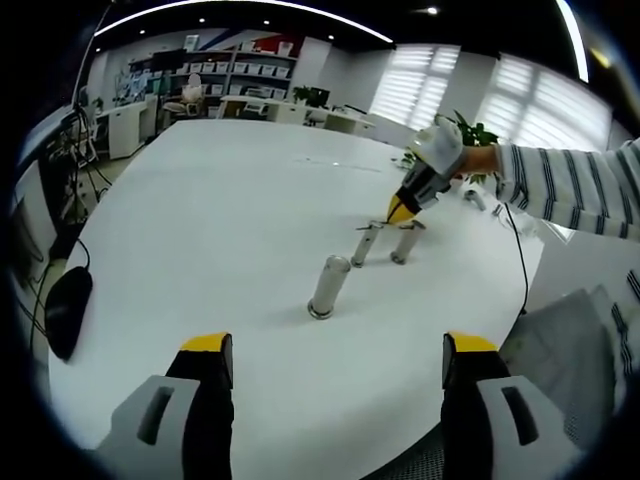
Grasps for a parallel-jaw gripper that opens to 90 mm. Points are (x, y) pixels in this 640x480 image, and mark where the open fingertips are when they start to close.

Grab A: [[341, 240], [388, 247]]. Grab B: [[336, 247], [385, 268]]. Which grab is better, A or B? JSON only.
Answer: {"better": "A", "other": "misses"}

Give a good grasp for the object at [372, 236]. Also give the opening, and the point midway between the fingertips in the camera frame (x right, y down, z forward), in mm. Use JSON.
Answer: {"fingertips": [[343, 233], [388, 254]], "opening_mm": 59, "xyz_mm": [38, 0, 251]}

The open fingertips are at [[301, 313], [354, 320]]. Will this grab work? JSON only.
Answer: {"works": false, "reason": "misses"}

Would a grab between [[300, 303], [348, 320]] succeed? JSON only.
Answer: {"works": false, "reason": "misses"}

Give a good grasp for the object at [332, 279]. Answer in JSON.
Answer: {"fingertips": [[306, 280], [350, 292]]}

